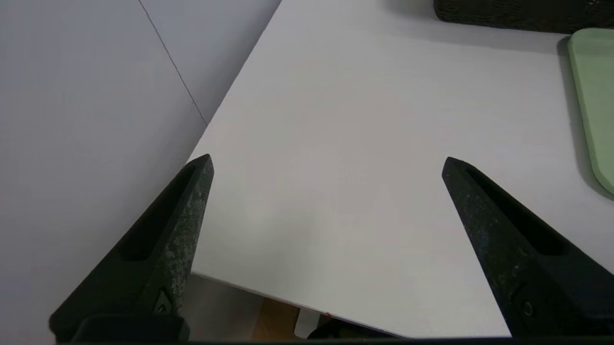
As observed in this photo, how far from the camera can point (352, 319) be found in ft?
0.85

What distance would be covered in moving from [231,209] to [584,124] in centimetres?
39.3

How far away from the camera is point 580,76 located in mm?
363

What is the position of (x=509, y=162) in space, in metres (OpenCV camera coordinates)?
(0.214, -0.013, 0.323)

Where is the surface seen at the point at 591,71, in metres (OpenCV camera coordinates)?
(0.348, -0.126, 0.374)

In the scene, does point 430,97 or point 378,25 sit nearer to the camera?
point 430,97

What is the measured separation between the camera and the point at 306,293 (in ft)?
0.90

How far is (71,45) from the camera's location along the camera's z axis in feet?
0.79

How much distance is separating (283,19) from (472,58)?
289mm

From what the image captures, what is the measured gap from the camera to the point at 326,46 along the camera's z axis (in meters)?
0.45

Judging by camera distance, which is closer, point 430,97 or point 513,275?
point 513,275

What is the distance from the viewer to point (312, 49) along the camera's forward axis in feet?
1.48

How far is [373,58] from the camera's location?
0.43 metres

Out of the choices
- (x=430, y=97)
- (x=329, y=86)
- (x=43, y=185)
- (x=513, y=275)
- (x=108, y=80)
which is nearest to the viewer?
(x=513, y=275)

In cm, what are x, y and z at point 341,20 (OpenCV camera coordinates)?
(5.5, -24.3, 48.4)

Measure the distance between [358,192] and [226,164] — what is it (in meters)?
0.15

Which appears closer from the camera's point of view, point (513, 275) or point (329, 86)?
point (513, 275)

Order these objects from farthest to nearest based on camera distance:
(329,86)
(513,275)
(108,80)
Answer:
1. (329,86)
2. (108,80)
3. (513,275)

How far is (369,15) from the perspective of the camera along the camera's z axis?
1.587 ft

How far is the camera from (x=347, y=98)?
0.39 m

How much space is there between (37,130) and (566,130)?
0.50m

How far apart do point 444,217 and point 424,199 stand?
2.6 centimetres

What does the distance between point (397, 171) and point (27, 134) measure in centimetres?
32.3
